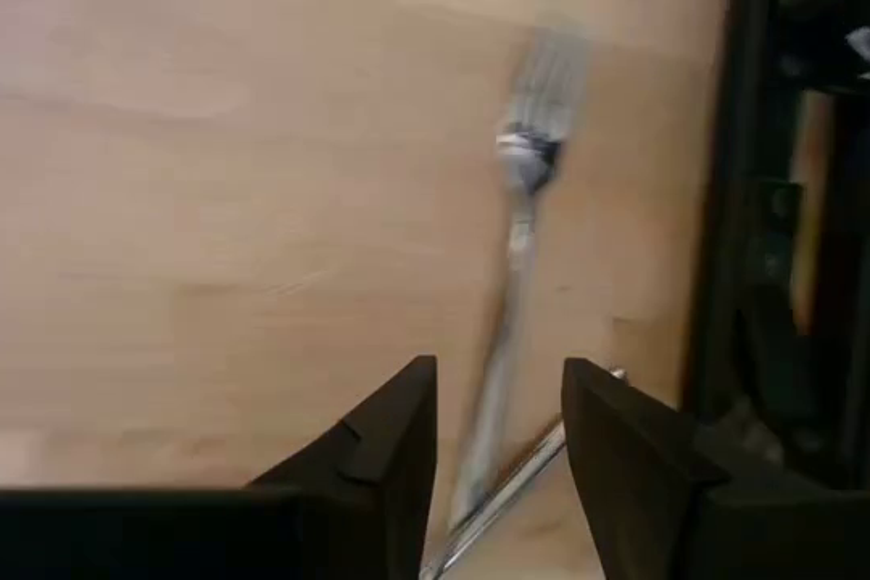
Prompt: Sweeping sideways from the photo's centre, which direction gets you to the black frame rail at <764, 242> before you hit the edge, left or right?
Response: right

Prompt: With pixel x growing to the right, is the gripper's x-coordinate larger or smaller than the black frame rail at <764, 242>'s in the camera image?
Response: smaller

